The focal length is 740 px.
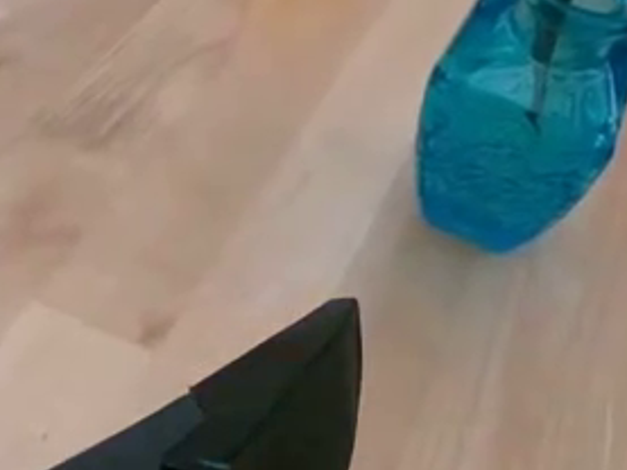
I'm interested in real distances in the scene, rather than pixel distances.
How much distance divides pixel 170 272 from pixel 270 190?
5.4cm

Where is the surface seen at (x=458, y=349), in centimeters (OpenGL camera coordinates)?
(5.8, -4.6, -28.8)

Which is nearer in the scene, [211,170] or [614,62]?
[614,62]

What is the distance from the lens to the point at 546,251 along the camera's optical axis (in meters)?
0.317

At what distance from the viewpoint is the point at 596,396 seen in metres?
0.281

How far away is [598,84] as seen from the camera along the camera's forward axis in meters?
0.236

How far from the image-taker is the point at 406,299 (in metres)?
0.298

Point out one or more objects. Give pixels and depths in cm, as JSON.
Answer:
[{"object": "teal vase", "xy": [530, 107], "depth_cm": 24.2}]

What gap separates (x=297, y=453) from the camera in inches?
3.21

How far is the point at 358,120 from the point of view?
1.135ft

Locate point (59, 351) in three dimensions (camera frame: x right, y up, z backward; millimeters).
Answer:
(-86, -40, -277)

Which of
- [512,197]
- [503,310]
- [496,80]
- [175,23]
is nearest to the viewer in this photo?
[496,80]

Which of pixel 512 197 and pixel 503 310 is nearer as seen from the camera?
pixel 512 197

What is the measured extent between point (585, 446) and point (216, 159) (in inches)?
7.59

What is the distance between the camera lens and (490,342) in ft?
0.954

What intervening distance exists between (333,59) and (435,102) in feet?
0.395

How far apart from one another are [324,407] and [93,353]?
204 mm

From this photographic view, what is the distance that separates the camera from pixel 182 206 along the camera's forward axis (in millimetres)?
313
